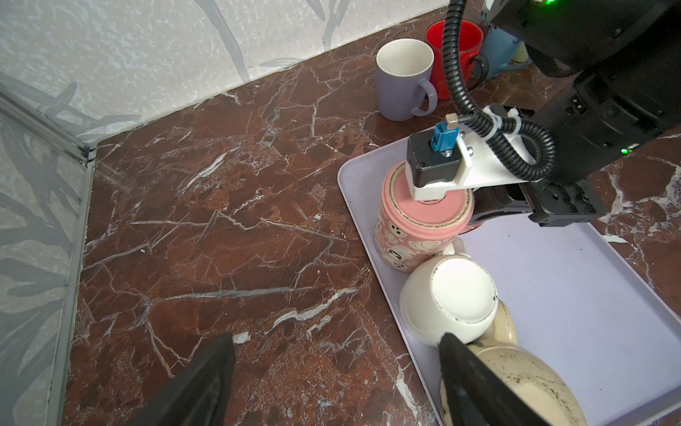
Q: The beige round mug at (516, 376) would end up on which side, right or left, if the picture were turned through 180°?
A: Left.
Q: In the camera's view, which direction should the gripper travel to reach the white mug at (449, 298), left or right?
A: Right.
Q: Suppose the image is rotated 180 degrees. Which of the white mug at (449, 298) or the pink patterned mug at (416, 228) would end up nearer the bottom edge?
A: The pink patterned mug.
